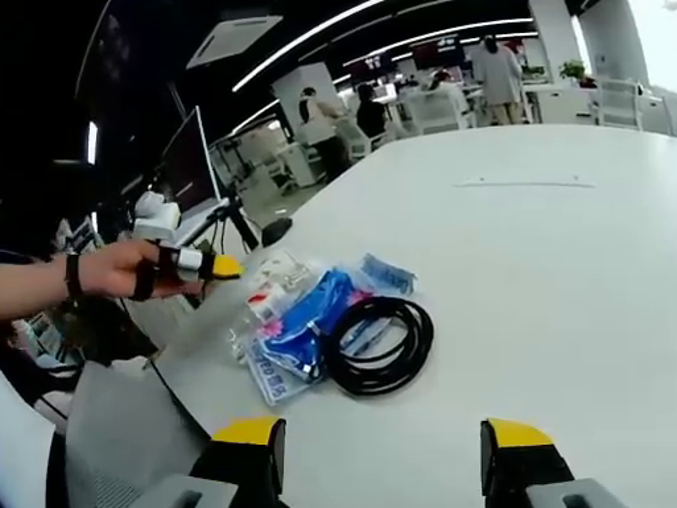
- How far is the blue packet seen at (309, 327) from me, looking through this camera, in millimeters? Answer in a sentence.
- The distance from the camera to the blue packet seen at (309, 327) is 286 mm.
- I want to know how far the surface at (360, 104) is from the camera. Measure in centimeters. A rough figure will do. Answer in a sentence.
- The surface at (360, 104) sits 285 cm from the camera.
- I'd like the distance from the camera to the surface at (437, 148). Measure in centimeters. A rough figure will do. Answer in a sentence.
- The surface at (437, 148) sits 82 cm from the camera.
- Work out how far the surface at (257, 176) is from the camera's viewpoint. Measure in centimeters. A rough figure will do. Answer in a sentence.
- From where the picture was taken, the surface at (257, 176) is about 487 cm away.
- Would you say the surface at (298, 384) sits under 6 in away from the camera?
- no
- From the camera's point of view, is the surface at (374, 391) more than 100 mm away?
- yes
